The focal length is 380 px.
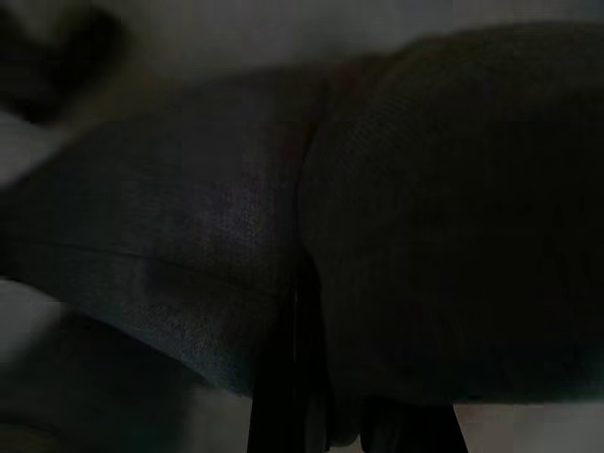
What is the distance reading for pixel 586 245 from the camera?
64 mm

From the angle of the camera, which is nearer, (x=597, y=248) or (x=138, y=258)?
(x=597, y=248)

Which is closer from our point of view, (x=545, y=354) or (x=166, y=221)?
(x=545, y=354)

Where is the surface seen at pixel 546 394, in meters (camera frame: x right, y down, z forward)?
(0.042, 0.030, 0.065)

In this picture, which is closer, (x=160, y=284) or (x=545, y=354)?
(x=545, y=354)

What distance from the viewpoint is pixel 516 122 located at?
0.254 ft

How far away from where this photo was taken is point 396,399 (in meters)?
0.060

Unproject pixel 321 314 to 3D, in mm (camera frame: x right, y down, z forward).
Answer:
(4, 18, 75)

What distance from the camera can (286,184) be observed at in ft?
0.346

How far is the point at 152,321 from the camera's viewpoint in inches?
3.74

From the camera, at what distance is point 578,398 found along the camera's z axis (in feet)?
0.208

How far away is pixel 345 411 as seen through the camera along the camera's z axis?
68 mm

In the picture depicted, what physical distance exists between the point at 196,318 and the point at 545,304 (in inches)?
2.76

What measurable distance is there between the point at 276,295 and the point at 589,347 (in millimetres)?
59

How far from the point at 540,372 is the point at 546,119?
0.160 ft

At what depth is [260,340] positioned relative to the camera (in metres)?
0.082

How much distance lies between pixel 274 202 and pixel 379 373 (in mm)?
54

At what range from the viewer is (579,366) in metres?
0.061

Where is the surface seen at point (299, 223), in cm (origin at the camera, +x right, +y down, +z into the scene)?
(-0.1, 0.0, 9.9)
